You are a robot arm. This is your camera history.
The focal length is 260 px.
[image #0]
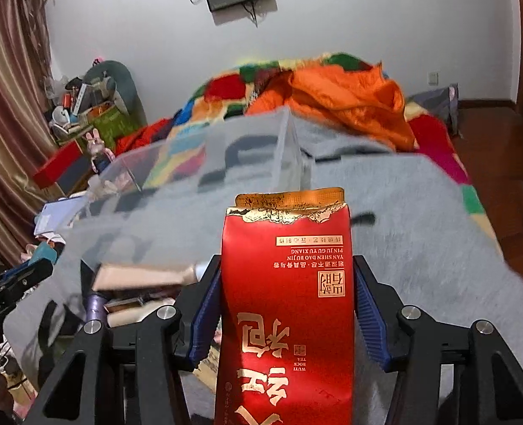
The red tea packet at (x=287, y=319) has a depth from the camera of 9 cm.
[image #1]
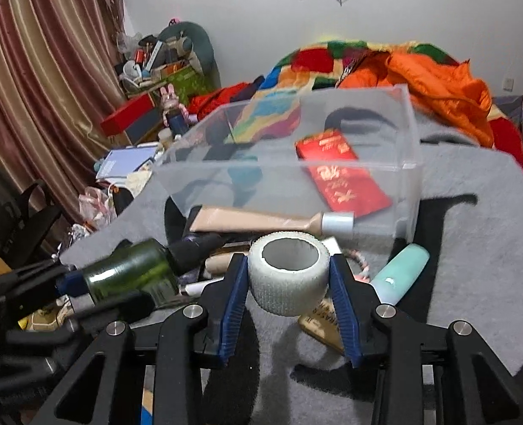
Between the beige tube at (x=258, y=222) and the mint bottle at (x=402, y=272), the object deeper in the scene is the beige tube.
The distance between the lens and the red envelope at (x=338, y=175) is 17 cm.
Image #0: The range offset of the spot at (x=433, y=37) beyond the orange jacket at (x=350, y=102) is 75 cm.
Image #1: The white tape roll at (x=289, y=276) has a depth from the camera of 11 cm.
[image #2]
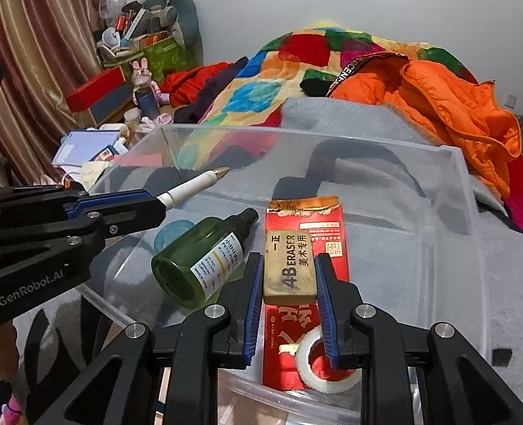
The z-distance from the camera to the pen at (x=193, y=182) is 18 cm.
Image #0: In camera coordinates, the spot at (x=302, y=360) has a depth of 9 cm.
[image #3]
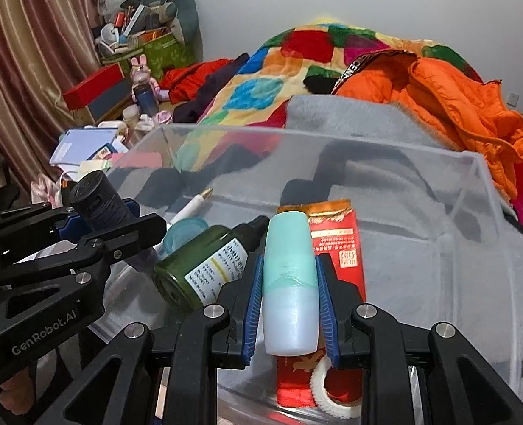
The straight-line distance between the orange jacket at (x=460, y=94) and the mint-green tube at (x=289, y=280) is 39 cm.
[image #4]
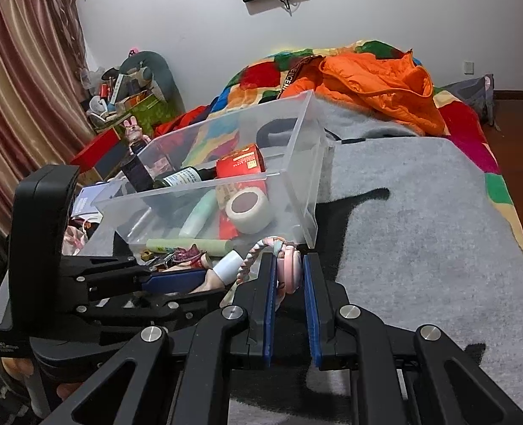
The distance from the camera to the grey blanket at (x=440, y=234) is 16 cm.
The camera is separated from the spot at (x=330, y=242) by 20 cm.
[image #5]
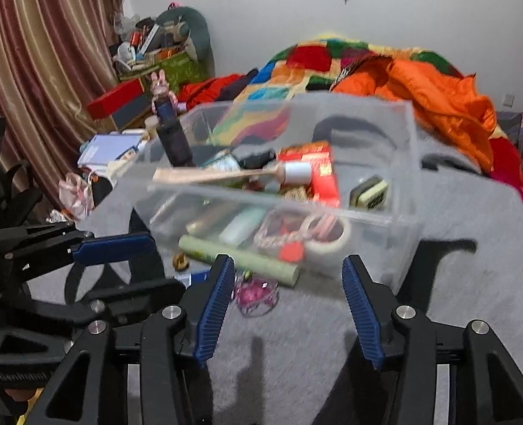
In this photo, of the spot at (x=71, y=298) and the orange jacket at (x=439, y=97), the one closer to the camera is the spot at (x=71, y=298).
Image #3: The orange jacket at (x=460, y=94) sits 28 cm from the camera.
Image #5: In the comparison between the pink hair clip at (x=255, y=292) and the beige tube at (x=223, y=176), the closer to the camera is the pink hair clip.
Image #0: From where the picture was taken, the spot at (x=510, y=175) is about 93 cm away.
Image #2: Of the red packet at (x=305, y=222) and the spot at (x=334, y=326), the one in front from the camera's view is the spot at (x=334, y=326).
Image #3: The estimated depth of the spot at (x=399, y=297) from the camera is 15 cm.
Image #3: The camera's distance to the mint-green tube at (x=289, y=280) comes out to 10 cm.
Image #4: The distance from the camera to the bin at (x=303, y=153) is 21 cm.
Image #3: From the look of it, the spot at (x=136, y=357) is 6 cm from the camera.
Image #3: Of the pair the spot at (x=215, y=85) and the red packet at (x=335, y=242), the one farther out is the spot at (x=215, y=85).
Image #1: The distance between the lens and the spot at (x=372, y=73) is 51 cm.
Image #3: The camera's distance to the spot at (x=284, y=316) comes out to 10 cm.
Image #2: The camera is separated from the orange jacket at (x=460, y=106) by 30 cm.
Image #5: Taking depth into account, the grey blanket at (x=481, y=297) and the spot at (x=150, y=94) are 151 cm apart.
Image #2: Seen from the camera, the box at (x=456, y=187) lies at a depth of 12 cm.
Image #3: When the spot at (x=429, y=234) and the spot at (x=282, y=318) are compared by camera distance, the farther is the spot at (x=429, y=234).
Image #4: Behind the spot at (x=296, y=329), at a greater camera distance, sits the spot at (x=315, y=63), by 37 cm.
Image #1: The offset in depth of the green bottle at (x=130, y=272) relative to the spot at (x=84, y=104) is -135 cm.
